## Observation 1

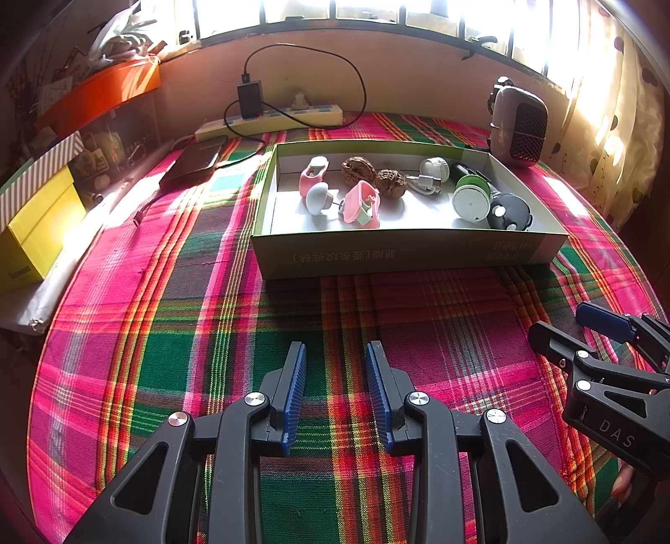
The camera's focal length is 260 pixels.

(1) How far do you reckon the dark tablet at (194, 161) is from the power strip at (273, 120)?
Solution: Roughly 15.8 centimeters.
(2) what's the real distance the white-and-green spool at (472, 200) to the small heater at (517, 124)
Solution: Roughly 23.1 centimeters.
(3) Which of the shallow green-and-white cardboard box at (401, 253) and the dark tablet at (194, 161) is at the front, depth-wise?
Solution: The shallow green-and-white cardboard box.
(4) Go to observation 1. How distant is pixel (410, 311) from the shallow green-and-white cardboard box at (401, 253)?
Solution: Roughly 3.4 centimeters.
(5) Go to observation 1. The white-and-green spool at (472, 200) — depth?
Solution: Roughly 18.5 centimeters.
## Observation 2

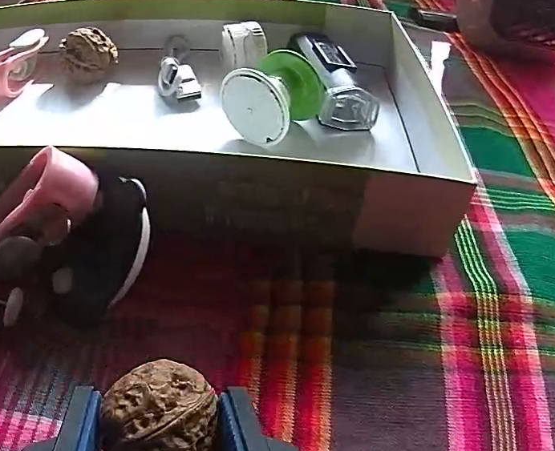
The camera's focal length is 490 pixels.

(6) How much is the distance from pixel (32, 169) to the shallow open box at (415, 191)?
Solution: Roughly 12.1 centimeters.
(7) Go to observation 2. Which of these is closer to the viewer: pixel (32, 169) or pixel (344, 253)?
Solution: Pixel (32, 169).
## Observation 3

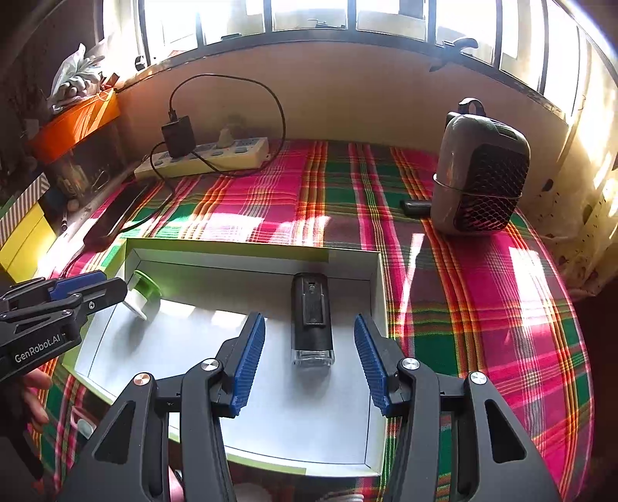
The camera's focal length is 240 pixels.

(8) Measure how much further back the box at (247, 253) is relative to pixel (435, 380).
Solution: Roughly 12.1 centimeters.
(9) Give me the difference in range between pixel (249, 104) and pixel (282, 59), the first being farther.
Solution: Roughly 7.0 centimeters.
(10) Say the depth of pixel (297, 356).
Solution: Roughly 13.8 centimeters.
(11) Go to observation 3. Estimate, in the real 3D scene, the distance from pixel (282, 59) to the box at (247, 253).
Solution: Roughly 35.7 centimeters.
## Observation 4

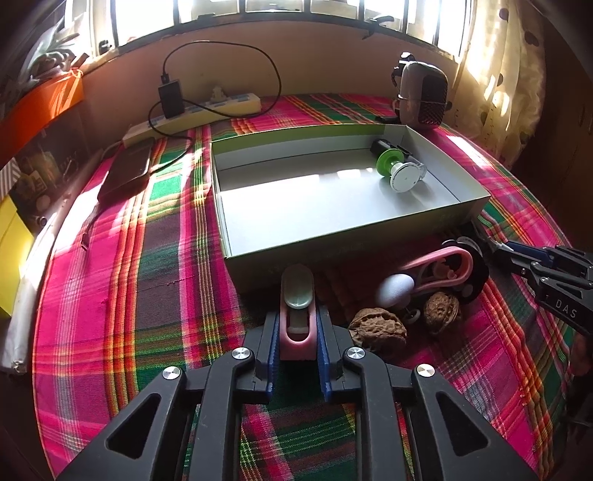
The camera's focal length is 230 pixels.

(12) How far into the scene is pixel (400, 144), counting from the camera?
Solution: Roughly 26.2 centimeters.
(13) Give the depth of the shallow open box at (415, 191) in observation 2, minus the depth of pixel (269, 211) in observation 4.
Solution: -2.6 centimeters.
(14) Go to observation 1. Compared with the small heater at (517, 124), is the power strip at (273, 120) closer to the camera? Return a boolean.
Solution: False
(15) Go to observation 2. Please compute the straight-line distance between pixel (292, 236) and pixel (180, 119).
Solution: Roughly 8.7 centimeters.
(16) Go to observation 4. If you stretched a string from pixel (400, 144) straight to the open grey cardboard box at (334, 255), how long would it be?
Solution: Roughly 22.7 centimeters.
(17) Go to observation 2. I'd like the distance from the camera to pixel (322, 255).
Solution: Roughly 17.0 centimeters.
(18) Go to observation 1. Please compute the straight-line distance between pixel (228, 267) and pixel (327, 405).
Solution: Roughly 11.4 centimeters.
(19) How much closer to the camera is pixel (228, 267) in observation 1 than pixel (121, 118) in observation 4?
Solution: 15.8 centimeters.
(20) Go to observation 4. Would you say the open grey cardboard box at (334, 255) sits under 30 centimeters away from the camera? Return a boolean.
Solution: True
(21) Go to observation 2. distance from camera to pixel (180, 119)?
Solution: Roughly 21.9 centimeters.
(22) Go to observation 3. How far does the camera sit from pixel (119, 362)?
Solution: Roughly 14.2 centimeters.
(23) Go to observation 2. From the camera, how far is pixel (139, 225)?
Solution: Roughly 13.4 centimeters.
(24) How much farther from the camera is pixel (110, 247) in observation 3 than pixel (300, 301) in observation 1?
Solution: 8.8 centimeters.
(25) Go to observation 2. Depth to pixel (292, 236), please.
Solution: Roughly 17.0 centimeters.
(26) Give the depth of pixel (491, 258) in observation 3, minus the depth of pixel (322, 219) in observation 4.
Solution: 3.4 centimeters.
